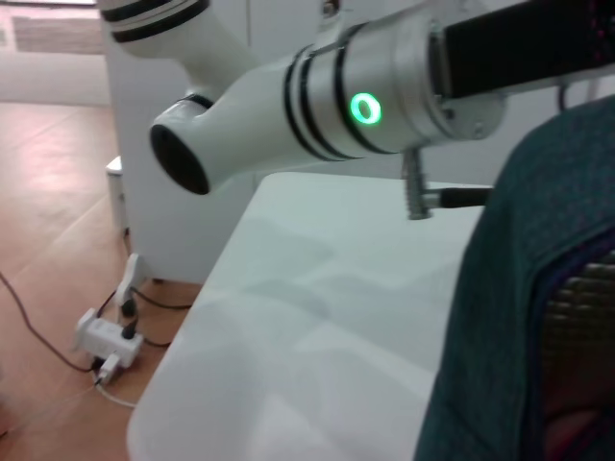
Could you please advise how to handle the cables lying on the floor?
Keep them dry and avoid tripping.
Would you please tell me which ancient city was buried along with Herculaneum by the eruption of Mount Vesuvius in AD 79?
Pompeii was buried along with Herculaneum by that eruption.
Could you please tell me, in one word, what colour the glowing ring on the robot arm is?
Green
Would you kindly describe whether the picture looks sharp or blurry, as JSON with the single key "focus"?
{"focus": "blurry"}
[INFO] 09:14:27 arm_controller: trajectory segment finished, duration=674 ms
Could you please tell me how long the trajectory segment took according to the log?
The trajectory segment took 674 ms.
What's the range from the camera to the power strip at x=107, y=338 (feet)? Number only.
4.5
